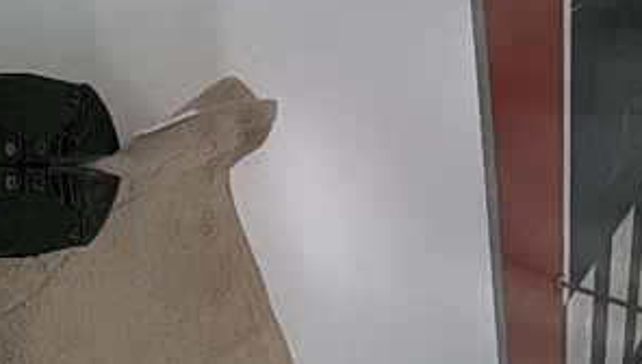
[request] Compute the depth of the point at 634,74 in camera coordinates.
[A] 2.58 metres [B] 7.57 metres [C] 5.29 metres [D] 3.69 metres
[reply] [D] 3.69 metres
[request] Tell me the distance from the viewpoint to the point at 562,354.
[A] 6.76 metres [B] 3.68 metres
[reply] [B] 3.68 metres
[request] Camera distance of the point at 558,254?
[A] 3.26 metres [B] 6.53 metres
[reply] [A] 3.26 metres
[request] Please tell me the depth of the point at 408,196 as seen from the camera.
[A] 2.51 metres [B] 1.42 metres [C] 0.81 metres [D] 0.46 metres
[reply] [D] 0.46 metres
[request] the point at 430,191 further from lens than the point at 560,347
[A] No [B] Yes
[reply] [A] No
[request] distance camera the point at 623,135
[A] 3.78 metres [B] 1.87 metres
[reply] [A] 3.78 metres
